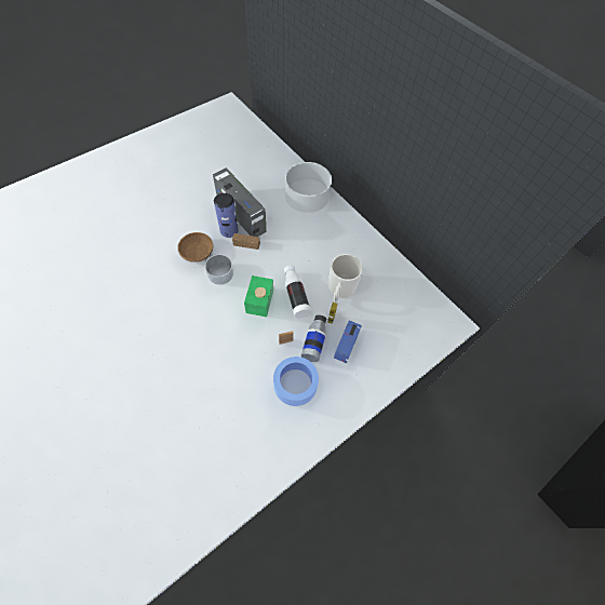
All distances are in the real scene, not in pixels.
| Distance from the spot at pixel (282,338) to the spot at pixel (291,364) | 7 cm |
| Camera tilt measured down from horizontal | 61° |
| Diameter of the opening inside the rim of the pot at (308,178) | 13 cm |
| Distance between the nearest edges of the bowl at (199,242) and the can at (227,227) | 4 cm |
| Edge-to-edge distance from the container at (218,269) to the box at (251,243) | 6 cm |
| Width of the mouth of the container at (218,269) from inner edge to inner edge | 7 cm |
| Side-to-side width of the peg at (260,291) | 3 cm |
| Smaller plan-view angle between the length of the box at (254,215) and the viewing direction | 42° |
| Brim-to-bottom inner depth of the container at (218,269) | 4 cm |
